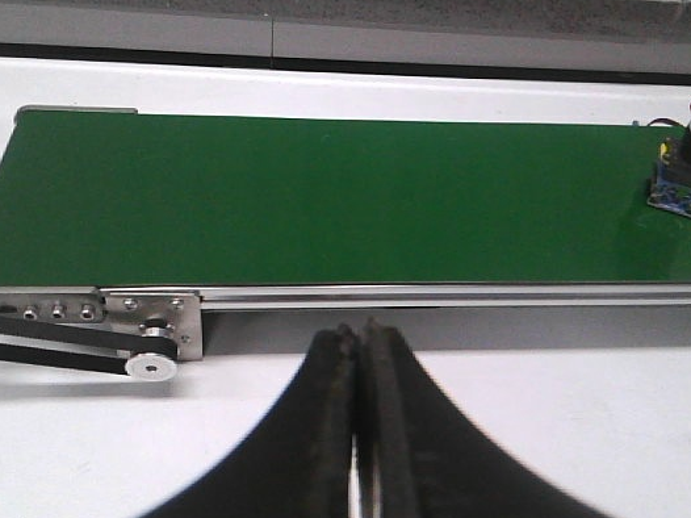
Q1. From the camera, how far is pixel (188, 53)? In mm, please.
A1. 598 millimetres or so.

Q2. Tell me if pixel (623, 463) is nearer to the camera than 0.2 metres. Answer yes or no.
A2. No

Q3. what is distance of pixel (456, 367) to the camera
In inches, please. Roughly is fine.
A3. Roughly 16 inches.

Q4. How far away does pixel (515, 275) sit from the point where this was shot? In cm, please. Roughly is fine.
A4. The depth is 38 centimetres.

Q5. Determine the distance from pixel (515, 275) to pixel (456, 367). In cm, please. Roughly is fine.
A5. 8 centimetres or so.

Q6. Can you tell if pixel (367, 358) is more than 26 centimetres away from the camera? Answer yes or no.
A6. No

